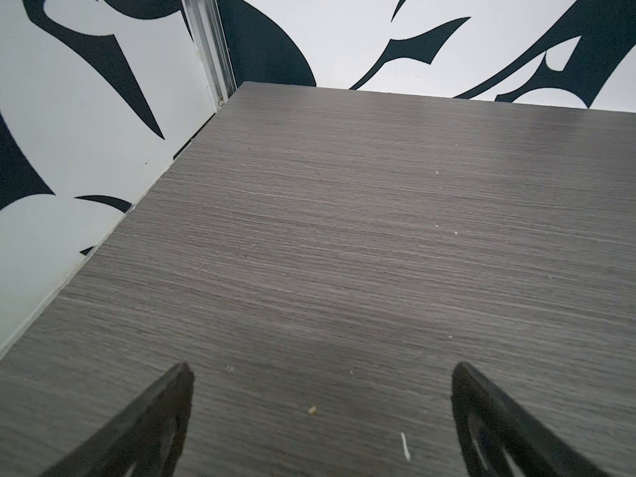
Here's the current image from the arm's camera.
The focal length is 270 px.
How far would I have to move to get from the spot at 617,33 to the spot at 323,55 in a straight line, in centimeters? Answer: 36.5 centimeters
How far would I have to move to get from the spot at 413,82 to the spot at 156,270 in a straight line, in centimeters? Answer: 40.4 centimeters
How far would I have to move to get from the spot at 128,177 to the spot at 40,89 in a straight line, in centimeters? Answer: 10.0 centimeters
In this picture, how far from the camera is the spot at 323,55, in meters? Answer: Close to 0.390 meters.
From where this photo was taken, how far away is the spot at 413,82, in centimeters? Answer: Roughly 38.9 centimeters.
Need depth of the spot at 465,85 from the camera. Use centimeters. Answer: The camera is 37.9 centimeters from the spot at 465,85.
